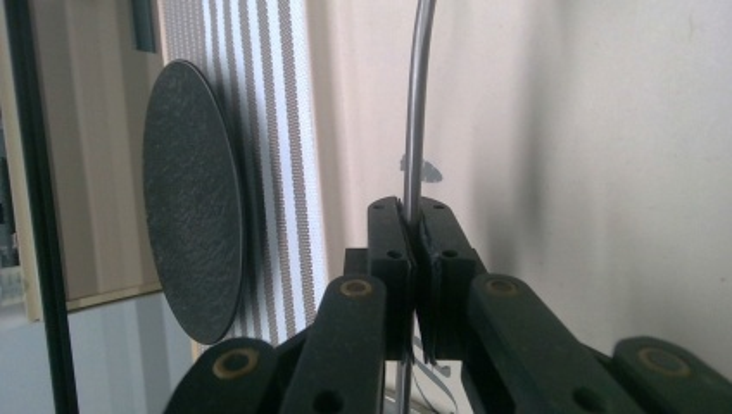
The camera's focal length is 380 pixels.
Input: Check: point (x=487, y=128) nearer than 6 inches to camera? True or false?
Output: true
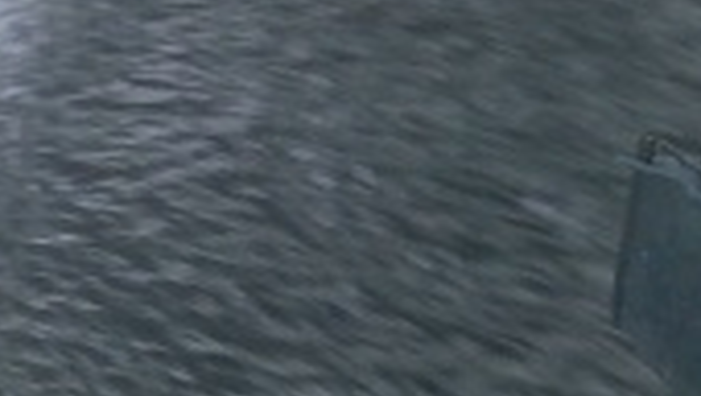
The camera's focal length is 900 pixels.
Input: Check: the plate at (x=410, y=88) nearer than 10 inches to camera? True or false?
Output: true
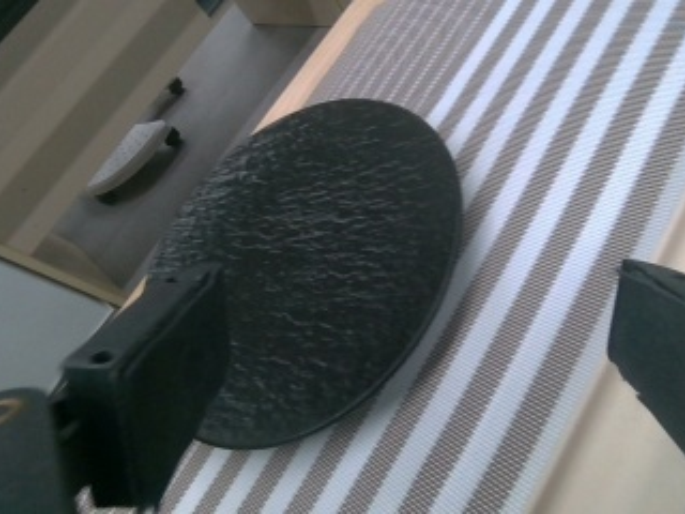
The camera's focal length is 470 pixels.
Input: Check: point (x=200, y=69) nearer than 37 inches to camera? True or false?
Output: false
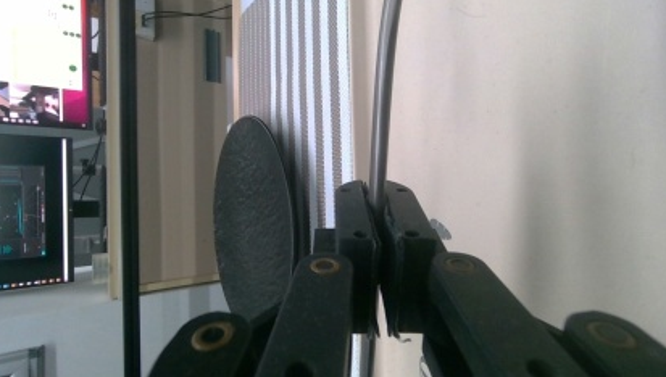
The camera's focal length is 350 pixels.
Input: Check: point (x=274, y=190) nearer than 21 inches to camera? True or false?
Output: true
